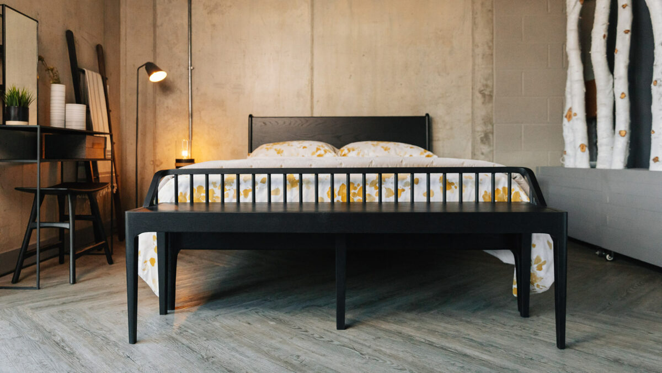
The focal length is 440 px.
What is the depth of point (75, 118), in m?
3.361
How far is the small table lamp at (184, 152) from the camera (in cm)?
445.7
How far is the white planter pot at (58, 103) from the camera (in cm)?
323.2
